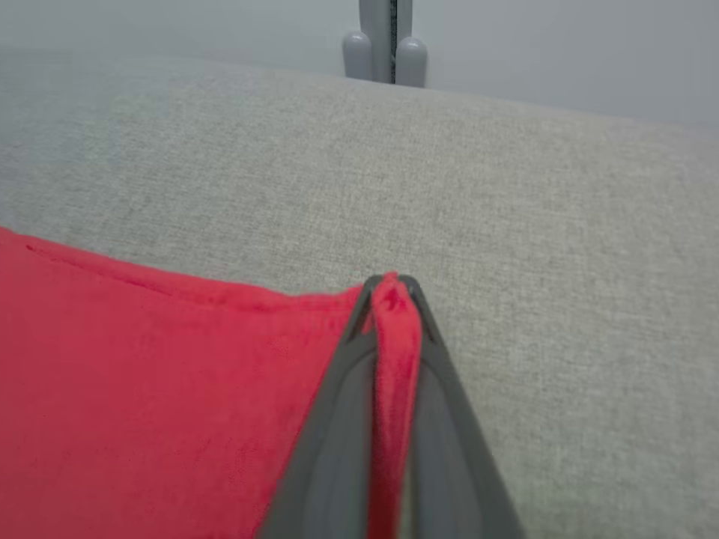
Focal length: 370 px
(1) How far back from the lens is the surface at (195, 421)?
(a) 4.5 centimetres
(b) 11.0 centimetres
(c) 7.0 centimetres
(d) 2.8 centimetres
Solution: b
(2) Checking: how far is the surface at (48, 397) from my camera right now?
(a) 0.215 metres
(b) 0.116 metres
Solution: b
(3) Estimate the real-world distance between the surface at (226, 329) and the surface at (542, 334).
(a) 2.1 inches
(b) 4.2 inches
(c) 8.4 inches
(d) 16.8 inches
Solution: b
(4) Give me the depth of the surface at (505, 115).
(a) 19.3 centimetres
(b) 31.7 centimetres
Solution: a
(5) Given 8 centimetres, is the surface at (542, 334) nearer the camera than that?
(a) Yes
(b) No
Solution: b
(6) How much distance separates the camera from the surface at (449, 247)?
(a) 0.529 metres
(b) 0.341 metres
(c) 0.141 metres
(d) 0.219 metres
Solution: c
